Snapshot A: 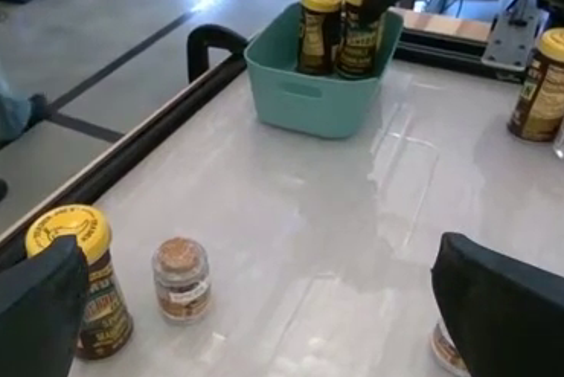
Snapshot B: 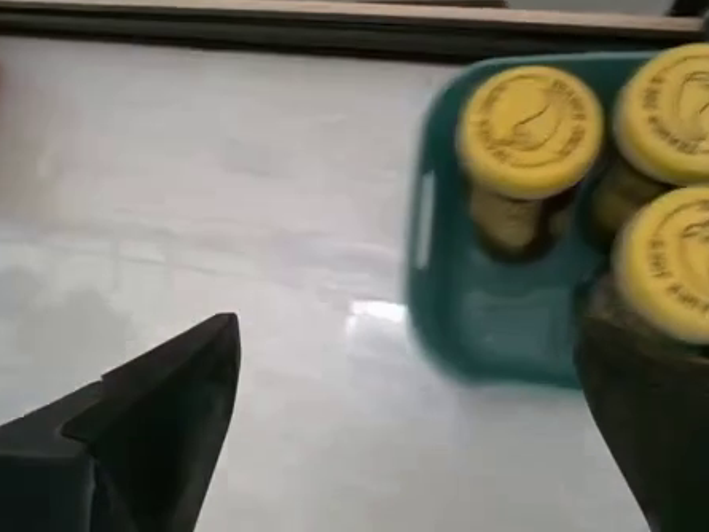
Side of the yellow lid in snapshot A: left.
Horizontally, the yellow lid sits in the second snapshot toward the right.
